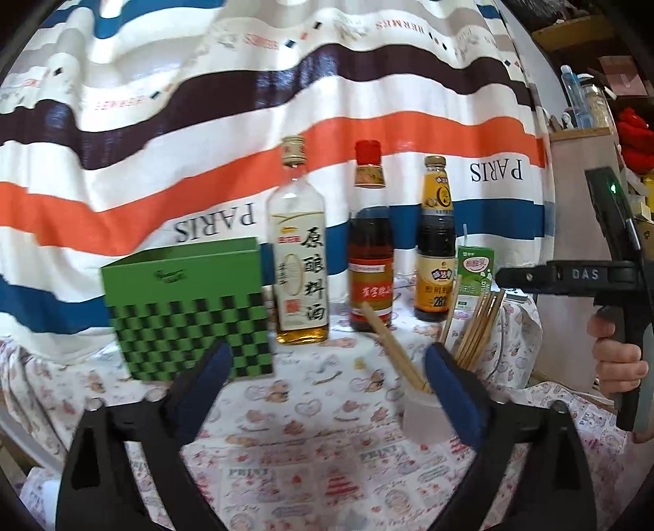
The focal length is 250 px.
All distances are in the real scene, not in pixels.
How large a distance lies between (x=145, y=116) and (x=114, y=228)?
15.5cm

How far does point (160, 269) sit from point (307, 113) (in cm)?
26.5

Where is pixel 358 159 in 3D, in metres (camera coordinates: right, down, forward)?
(0.042, -0.146, 0.299)

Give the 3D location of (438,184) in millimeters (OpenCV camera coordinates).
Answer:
(157, -124, 309)

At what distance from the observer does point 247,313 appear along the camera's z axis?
0.225m

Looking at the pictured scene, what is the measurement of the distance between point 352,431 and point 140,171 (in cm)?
44.8

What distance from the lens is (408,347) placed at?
319mm

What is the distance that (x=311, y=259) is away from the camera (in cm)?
28.6

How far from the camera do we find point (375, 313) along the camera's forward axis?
1.062 feet

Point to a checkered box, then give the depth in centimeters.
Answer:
[184, 310], 20.6 centimeters

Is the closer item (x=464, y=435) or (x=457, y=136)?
(x=464, y=435)

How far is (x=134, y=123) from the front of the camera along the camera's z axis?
0.219 meters

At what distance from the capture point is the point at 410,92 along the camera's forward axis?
0.282 metres

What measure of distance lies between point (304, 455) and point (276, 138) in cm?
44.7

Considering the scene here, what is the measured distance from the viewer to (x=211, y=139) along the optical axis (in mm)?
251

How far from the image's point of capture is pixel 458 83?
0.311 m

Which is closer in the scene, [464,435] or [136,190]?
[464,435]

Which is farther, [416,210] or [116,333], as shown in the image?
[416,210]
